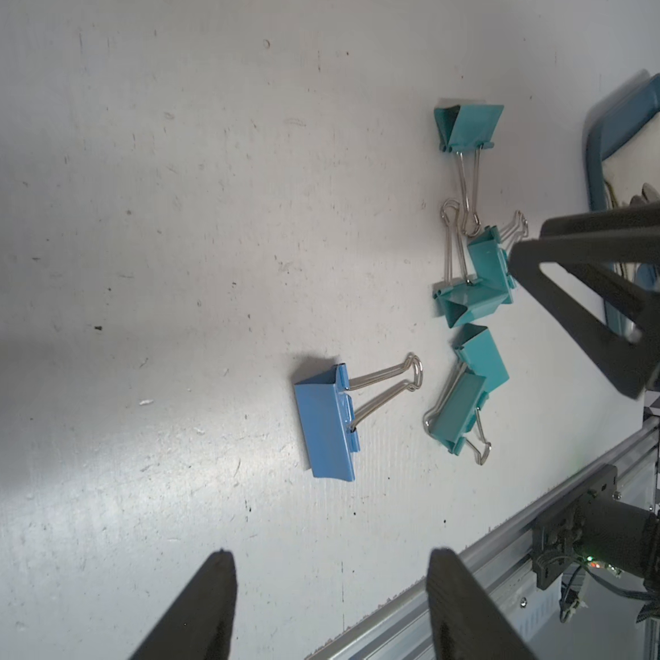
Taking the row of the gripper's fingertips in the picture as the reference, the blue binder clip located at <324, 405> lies above it.
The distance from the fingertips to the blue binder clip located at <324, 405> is 10 centimetres.
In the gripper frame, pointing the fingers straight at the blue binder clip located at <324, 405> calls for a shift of 1 centimetre to the right and 3 centimetres down.
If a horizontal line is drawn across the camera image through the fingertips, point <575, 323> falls above it.
